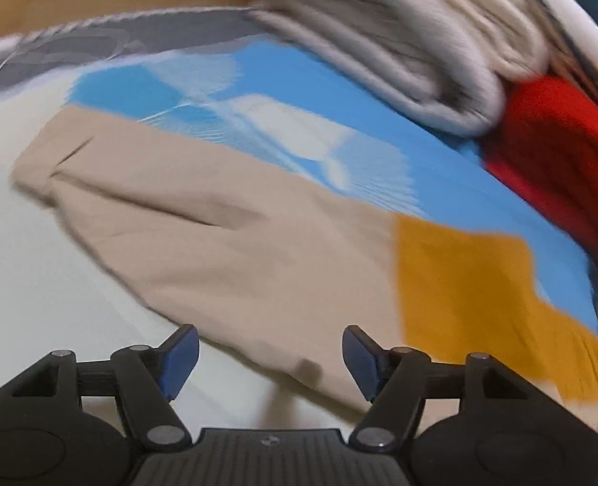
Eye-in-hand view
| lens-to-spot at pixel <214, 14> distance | 58 cm |
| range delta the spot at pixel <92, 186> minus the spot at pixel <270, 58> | -31 cm |
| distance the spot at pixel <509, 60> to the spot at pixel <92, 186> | 72 cm |
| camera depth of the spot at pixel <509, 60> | 54 cm |
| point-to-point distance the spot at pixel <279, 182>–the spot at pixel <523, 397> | 24 cm |
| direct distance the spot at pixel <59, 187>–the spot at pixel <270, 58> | 43 cm |
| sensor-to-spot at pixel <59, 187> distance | 21 cm |
